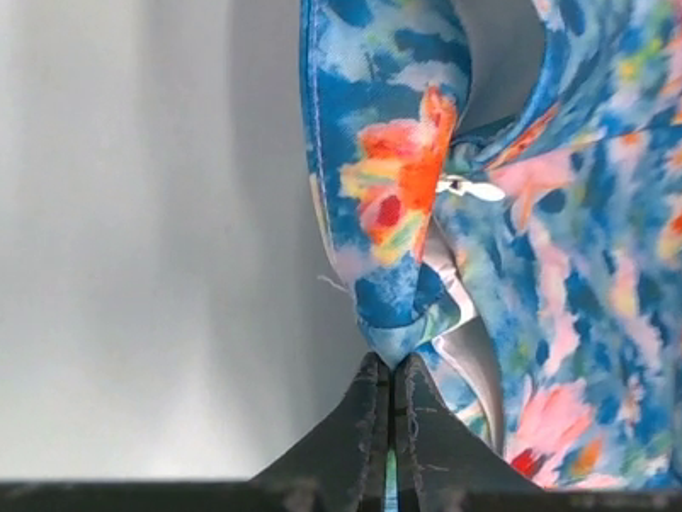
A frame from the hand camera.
Question: What's the range from the camera to point (x=119, y=312) in inches?
Answer: About 7.7 inches.

Question: i need the depth for point (x=271, y=266)
[inches]
Answer: Its depth is about 8.3 inches.

Question: How far is point (x=267, y=257) from where the picture was taken in inches?
Answer: Roughly 8.3 inches.

Question: Which is closer: point (x=613, y=193), point (x=269, y=53)?
Answer: Point (x=269, y=53) is closer to the camera.

Question: Give the depth of point (x=119, y=422) relative to the camera. [inches]
Answer: Approximately 7.7 inches.

Question: What's the straight distance from point (x=72, y=51) over to point (x=269, y=53) in inches?
Answer: Close to 2.2 inches.

